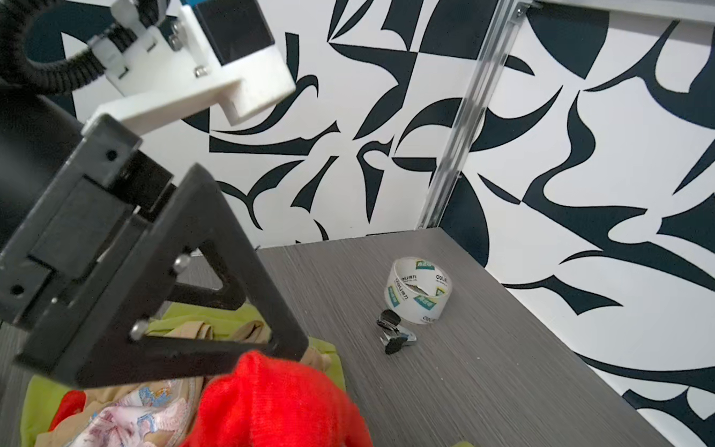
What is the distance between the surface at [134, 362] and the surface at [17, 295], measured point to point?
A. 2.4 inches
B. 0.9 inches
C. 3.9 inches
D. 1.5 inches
D
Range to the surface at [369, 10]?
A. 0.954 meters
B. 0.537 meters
B
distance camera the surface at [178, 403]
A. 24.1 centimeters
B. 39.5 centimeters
A
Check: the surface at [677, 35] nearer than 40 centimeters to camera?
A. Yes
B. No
B
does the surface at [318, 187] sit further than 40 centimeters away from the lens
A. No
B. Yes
B
